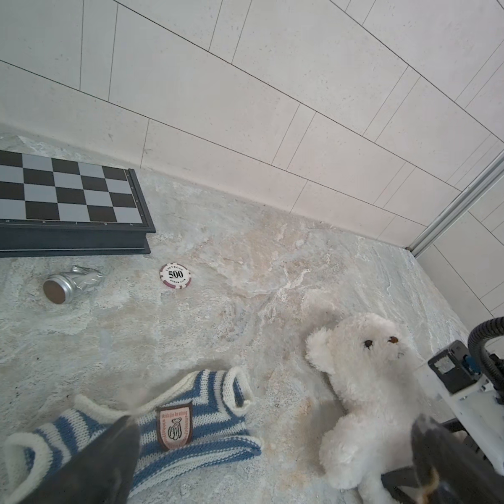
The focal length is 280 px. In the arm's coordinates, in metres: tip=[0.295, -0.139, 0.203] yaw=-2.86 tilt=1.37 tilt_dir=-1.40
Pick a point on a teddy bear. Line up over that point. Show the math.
Teddy bear: at (364, 393)
Going straight down, the gripper lands: below the picture
Offset right in the picture ≈ 0.194 m
Offset up in the picture ≈ 0.123 m
Picture right, in the arm's axes = (cos(yaw), sin(yaw)) = (cos(-2.86), sin(-2.86)) = (-0.961, -0.278)
Picture up, in the arm's axes = (-sin(yaw), cos(yaw)) = (0.278, -0.961)
Move = offset right × picture right + offset up × picture up = 0.194 × (-0.961, -0.278) + 0.123 × (0.278, -0.961) = (-0.152, -0.172) m
Target = tip + move = (0.295, -0.139) + (-0.152, -0.172) = (0.143, -0.311) m
Distance to move = √((-0.152)² + (-0.172)²) = 0.230 m
Lined up to begin with (within 0.02 m)? 0.230 ≥ 0.02, so no
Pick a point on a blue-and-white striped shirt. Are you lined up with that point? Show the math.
Blue-and-white striped shirt: at (206, 436)
Going straight down, the gripper lands: below the picture
Offset right in the picture ≈ 0.029 m
Offset up in the picture ≈ 0.070 m
Picture right, in the arm's axes = (cos(yaw), sin(yaw)) = (cos(-2.86), sin(-2.86)) = (-0.961, -0.278)
Picture up, in the arm's axes = (-sin(yaw), cos(yaw)) = (0.278, -0.961)
Move = offset right × picture right + offset up × picture up = 0.029 × (-0.961, -0.278) + 0.070 × (0.278, -0.961) = (-0.008, -0.075) m
Target = tip + move = (0.295, -0.139) + (-0.008, -0.075) = (0.287, -0.214) m
Distance to move = √((-0.008)² + (-0.075)²) = 0.075 m
Lined up (within 0.02 m)? 0.075 ≥ 0.02, so no
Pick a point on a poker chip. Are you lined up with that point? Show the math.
Poker chip: at (175, 276)
Going straight down, the gripper lands: below the picture
Offset right in the picture ≈ -0.045 m
Offset up in the picture ≈ 0.240 m
Picture right, in the arm's axes = (cos(yaw), sin(yaw)) = (cos(-2.86), sin(-2.86)) = (-0.961, -0.278)
Picture up, in the arm's axes = (-sin(yaw), cos(yaw)) = (0.278, -0.961)
Move = offset right × picture right + offset up × picture up = -0.045 × (-0.961, -0.278) + 0.240 × (0.278, -0.961) = (0.110, -0.218) m
Target = tip + move = (0.295, -0.139) + (0.110, -0.218) = (0.405, -0.357) m
Distance to move = √(0.110² + (-0.218)²) = 0.244 m
Lined up (within 0.02 m)? 0.244 ≥ 0.02, so no
